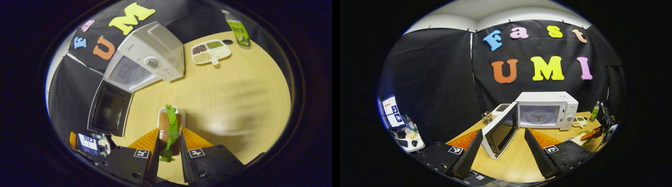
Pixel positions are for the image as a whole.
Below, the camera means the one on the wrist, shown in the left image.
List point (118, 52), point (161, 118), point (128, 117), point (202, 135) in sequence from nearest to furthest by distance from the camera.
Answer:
point (161, 118), point (202, 135), point (118, 52), point (128, 117)

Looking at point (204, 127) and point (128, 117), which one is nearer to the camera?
point (204, 127)

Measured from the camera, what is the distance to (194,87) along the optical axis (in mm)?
251

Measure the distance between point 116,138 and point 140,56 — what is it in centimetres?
77.3

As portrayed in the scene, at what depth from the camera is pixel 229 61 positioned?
188 mm

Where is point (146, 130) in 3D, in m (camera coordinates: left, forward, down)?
(0.090, 0.322, 0.172)

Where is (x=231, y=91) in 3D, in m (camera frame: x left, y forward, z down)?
(-0.162, 0.163, -0.012)

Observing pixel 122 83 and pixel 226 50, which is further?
pixel 122 83

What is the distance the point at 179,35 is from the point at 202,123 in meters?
0.61

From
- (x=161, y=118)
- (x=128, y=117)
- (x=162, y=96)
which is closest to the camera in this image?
(x=161, y=118)

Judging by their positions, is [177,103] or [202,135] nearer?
[202,135]

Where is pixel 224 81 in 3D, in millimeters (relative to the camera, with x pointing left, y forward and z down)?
(-158, 186, -44)

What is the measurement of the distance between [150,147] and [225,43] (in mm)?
431

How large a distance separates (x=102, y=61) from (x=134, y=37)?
38.60 inches

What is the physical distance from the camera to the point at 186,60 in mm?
336

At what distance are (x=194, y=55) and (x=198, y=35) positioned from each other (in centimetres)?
33.0

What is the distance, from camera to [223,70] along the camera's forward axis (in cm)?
19.7

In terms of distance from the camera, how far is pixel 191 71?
11.38 inches

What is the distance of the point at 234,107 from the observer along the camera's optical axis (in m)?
0.14

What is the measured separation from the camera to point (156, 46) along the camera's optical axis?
0.653 feet

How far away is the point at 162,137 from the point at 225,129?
0.14 m

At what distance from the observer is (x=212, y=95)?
0.20 m

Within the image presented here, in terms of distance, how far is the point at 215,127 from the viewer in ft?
0.52
